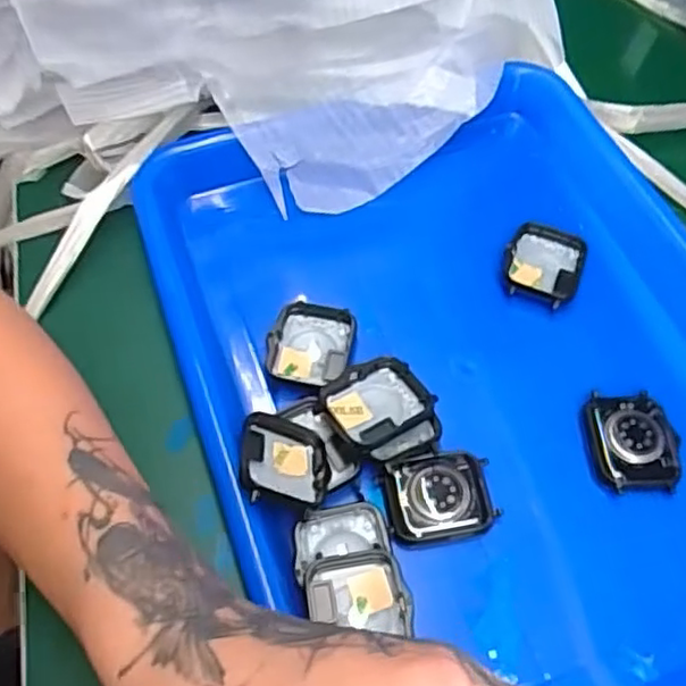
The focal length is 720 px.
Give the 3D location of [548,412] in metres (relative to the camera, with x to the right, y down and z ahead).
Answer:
(0.094, 0.032, 0.331)

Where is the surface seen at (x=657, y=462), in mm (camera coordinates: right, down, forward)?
(134, 51, 308)

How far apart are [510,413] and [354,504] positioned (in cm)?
8.7

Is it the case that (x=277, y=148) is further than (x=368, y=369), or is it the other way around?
(x=277, y=148)

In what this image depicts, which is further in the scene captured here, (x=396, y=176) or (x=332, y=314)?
(x=396, y=176)

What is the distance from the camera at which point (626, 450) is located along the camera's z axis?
31.1cm

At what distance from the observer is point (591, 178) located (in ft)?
1.281

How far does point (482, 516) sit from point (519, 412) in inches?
2.22

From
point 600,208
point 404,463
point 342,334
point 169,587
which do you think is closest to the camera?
point 169,587

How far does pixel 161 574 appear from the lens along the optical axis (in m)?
0.210

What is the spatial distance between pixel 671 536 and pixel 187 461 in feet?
0.689

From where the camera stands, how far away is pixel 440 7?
374 millimetres

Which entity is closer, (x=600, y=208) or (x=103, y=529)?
(x=103, y=529)

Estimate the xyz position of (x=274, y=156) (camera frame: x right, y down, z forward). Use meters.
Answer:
(-0.037, -0.099, 0.385)

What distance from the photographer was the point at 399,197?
44.7cm

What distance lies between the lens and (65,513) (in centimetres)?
22.4

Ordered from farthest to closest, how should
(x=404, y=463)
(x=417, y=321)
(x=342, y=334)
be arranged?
(x=417, y=321), (x=342, y=334), (x=404, y=463)

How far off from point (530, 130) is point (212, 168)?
184 millimetres

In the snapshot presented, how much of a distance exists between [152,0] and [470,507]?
0.273 m

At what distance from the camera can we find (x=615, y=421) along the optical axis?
1.040 ft

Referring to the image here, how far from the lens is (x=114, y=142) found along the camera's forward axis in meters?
0.377

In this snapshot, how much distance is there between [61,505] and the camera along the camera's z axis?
0.226 meters

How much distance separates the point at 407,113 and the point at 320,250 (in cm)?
11.9
